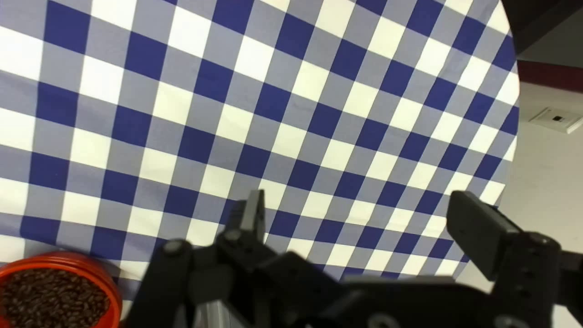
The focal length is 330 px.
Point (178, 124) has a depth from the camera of 42.3 centimeters.
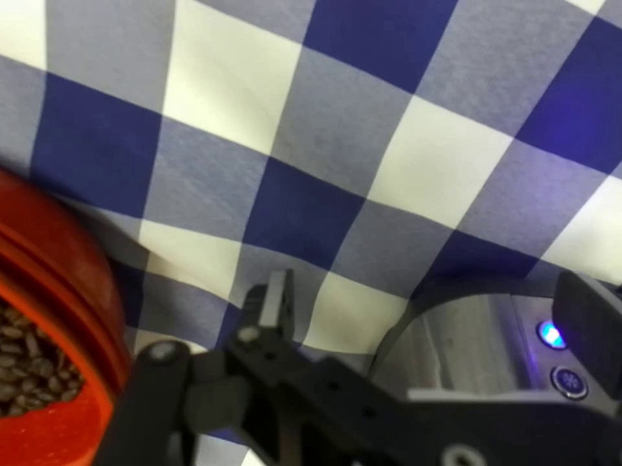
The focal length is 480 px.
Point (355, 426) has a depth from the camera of 8.0 centimeters.
